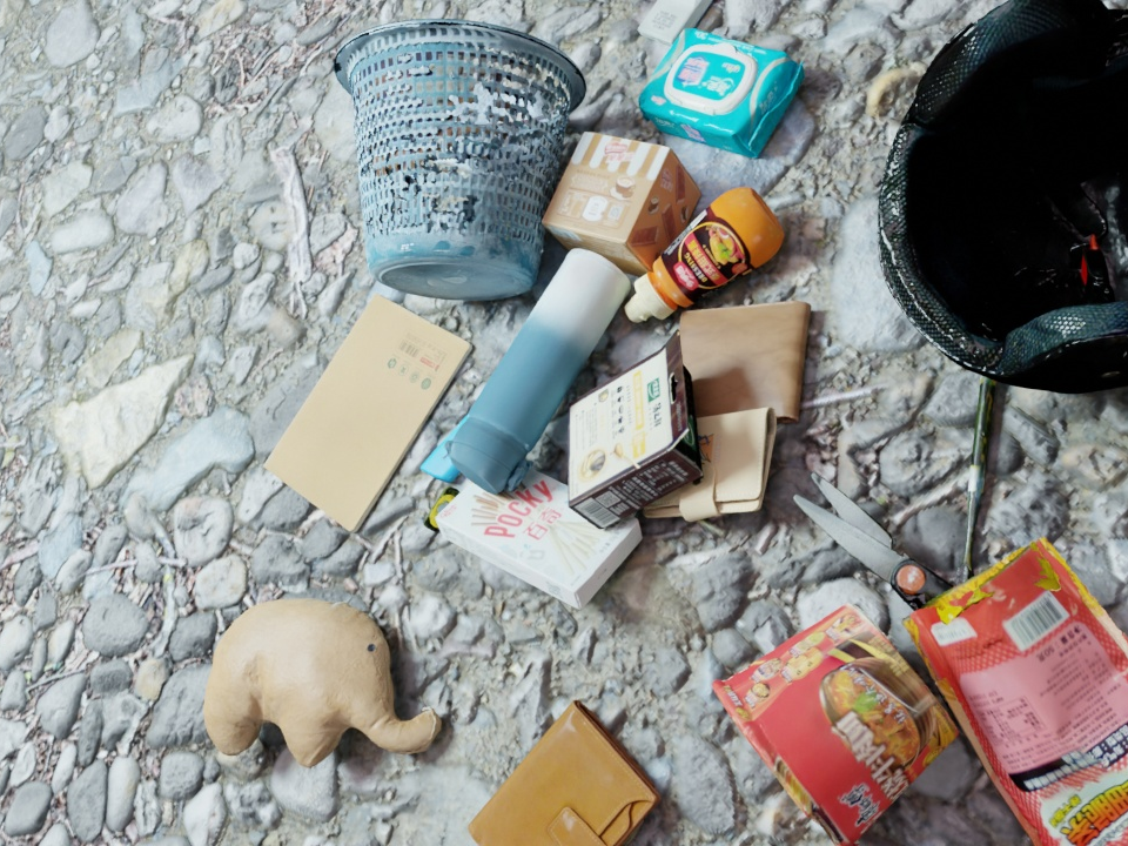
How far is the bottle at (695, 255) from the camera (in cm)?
91.1
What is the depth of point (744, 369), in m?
0.874
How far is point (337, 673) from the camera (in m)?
0.876
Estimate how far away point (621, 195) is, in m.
0.912
